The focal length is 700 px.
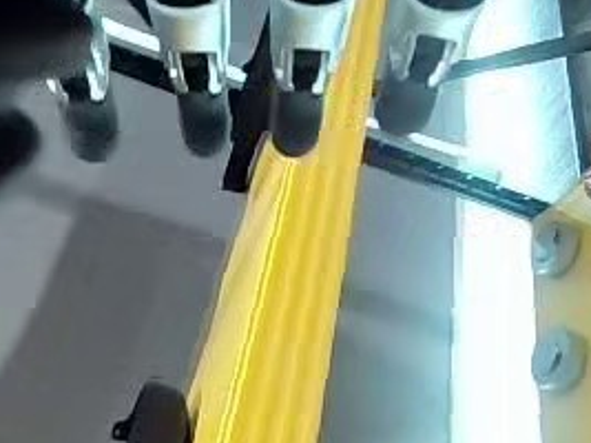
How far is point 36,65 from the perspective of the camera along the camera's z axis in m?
0.07

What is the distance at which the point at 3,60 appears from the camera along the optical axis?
0.216 feet

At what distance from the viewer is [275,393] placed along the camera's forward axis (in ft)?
1.28

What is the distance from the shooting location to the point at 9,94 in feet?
0.24

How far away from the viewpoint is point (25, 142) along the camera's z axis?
0.08 metres
